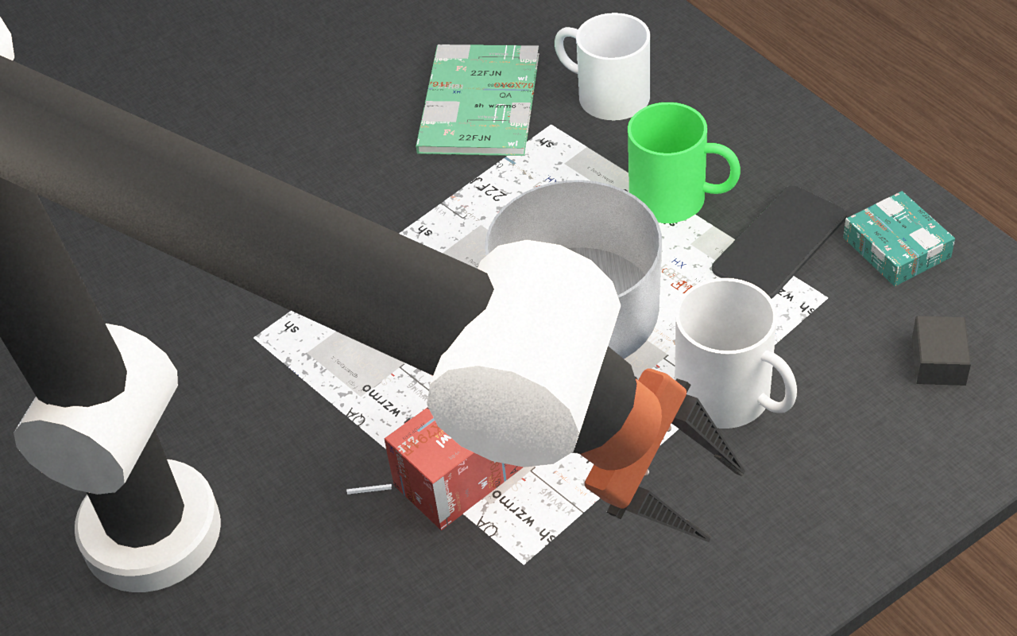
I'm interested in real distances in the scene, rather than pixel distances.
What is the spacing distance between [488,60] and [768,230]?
1.355 feet

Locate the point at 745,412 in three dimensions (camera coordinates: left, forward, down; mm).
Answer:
(-219, 1437, 87)

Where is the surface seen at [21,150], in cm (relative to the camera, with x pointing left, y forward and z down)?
(30.6, 97.8, -10.5)

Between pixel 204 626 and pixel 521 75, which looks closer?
pixel 204 626

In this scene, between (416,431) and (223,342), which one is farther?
(223,342)

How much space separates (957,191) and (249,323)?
1379 millimetres

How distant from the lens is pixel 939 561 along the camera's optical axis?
1356mm

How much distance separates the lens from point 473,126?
1734 millimetres

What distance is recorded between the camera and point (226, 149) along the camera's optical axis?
5.759ft

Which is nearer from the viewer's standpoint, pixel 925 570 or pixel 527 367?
pixel 527 367

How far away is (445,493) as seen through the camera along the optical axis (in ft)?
4.48

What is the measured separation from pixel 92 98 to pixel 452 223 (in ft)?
2.26

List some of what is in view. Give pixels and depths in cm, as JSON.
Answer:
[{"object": "book", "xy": [479, 100], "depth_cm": 176.2}, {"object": "mug", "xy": [730, 373], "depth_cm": 138.9}]

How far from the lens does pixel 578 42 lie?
5.582ft

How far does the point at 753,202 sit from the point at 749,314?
232 millimetres

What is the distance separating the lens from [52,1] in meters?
1.96

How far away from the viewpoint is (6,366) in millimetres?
1563

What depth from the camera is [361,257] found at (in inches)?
37.30
